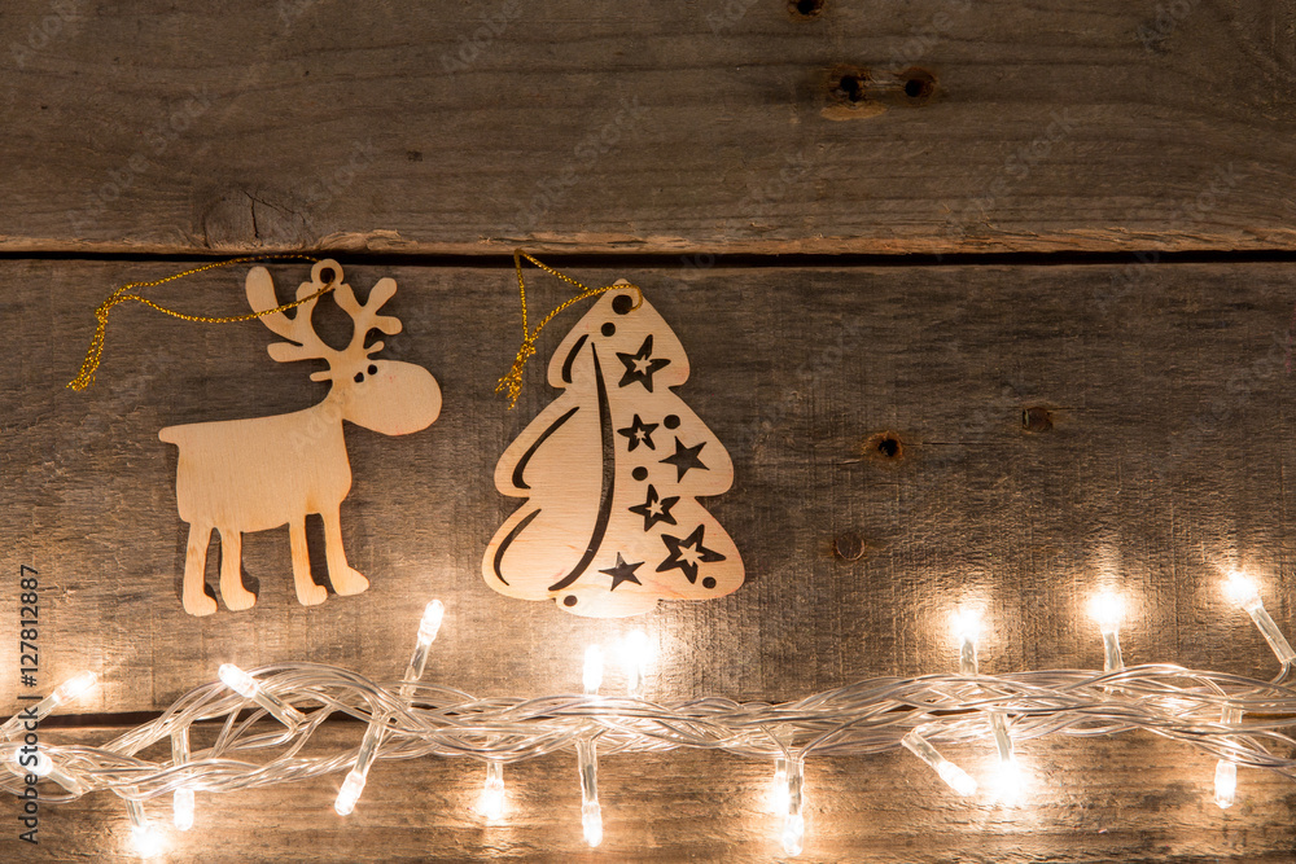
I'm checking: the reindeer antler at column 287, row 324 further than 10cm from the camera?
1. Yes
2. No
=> 1.
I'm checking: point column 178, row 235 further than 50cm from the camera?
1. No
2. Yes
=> 1.
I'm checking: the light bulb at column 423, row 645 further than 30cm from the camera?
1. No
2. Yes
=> 1.
